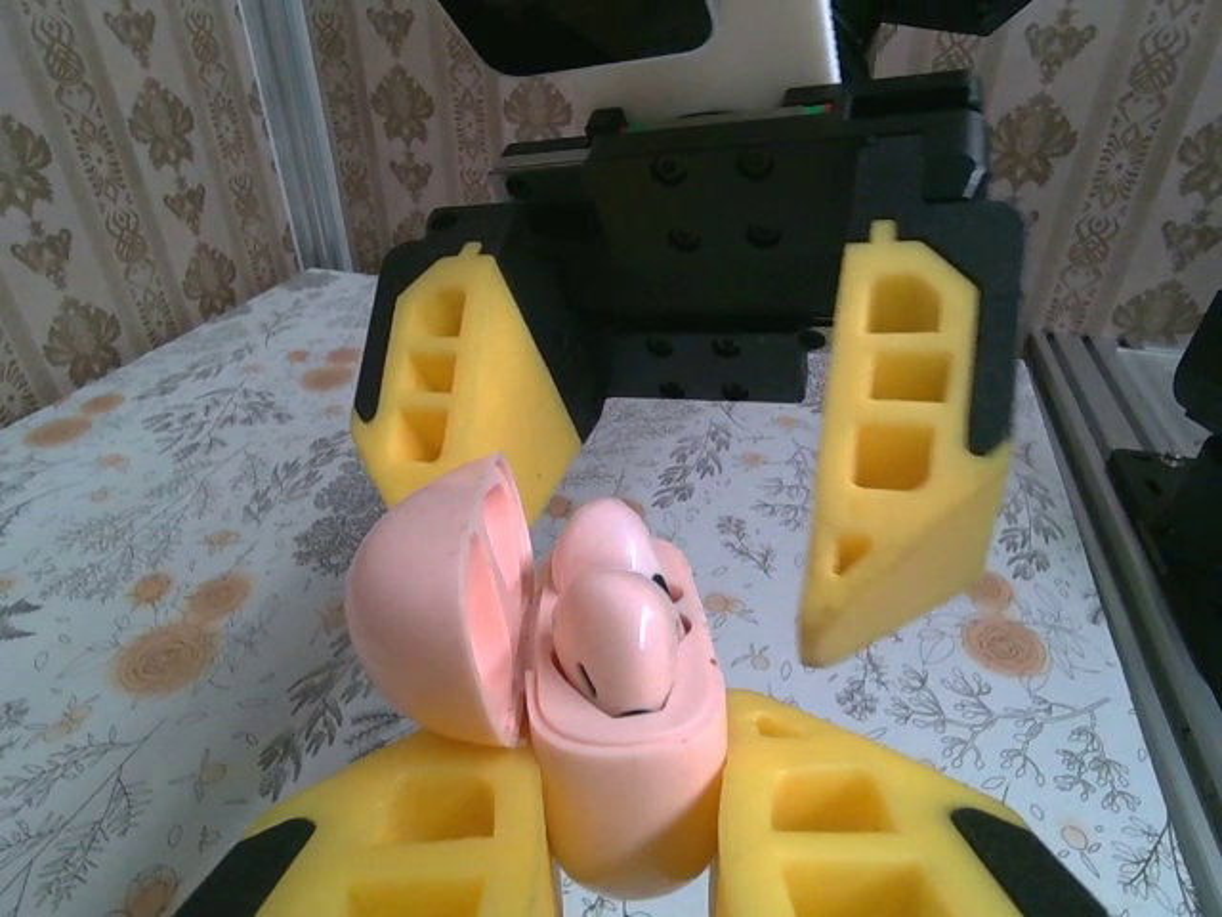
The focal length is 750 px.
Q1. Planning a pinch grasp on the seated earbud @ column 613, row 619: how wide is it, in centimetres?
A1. 1.2 centimetres

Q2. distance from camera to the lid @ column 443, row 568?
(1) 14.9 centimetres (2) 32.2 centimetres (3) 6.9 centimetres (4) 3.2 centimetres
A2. (3)

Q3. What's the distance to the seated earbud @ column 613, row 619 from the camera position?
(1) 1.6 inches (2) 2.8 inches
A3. (2)

